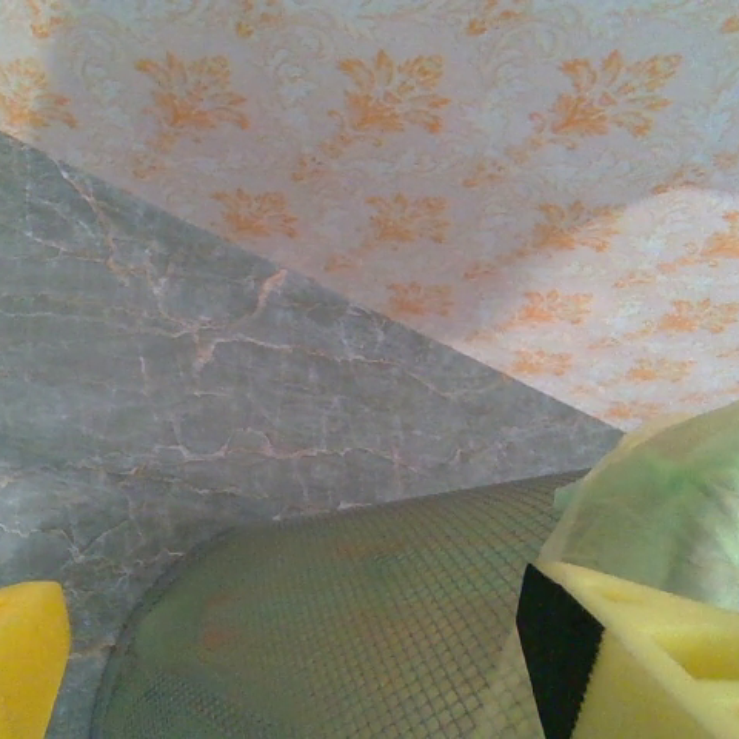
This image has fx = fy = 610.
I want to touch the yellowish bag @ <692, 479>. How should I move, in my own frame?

Approximately 3.1 inches to the right, 0.0 inches up and 1.2 inches forward.

